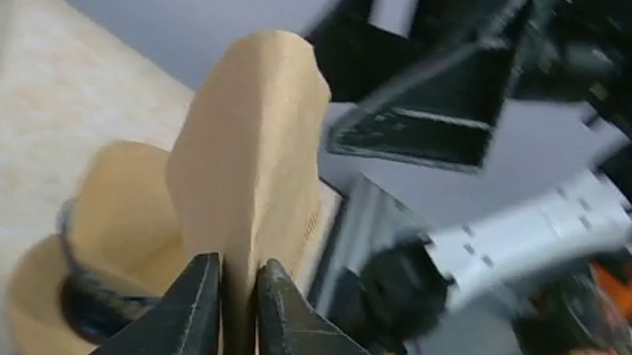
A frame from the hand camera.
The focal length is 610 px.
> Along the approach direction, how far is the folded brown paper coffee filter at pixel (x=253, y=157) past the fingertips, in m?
It's 0.017 meters.
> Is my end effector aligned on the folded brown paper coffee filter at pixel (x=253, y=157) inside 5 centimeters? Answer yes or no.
Yes
